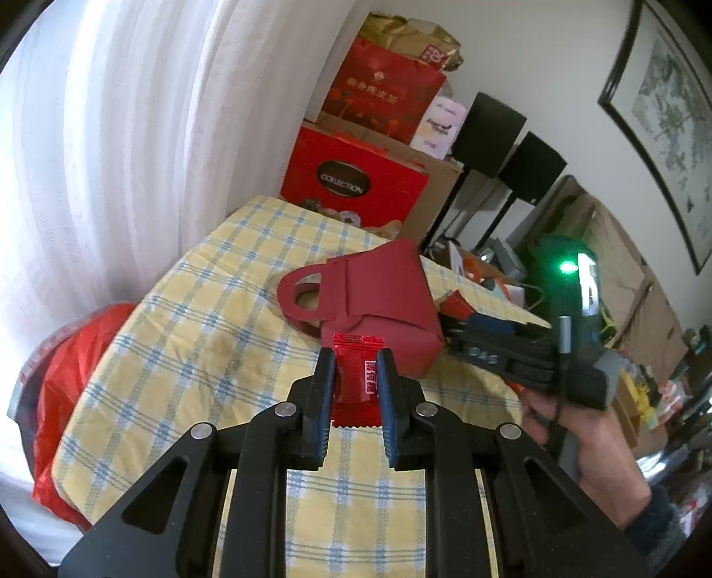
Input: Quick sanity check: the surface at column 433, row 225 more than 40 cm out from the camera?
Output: yes
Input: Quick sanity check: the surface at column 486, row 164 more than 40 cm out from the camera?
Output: yes
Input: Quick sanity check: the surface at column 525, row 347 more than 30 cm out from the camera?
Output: no
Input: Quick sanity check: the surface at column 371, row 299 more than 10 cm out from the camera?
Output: yes
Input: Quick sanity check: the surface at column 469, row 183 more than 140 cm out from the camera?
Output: no
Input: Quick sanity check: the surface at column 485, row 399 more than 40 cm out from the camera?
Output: no
